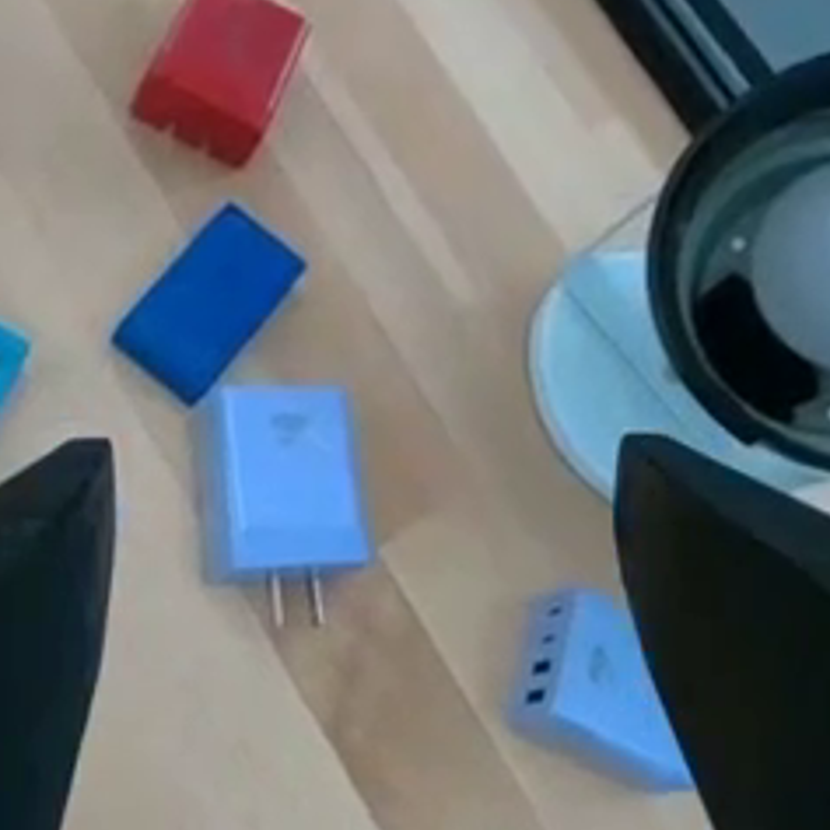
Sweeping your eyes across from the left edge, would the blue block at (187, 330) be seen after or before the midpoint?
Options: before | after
before
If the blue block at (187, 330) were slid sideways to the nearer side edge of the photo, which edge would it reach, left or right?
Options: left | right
left
